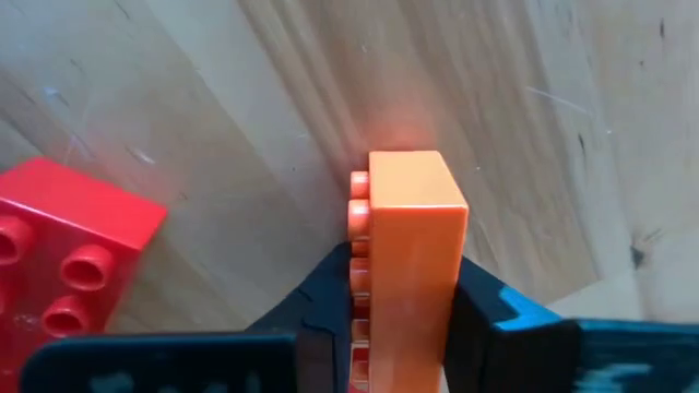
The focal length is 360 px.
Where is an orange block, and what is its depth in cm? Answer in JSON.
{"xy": [409, 222], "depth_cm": 7.3}
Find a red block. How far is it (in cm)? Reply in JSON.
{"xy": [79, 227], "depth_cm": 7.6}
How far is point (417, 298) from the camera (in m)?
0.080
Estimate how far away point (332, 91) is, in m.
0.091
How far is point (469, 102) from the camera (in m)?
0.098
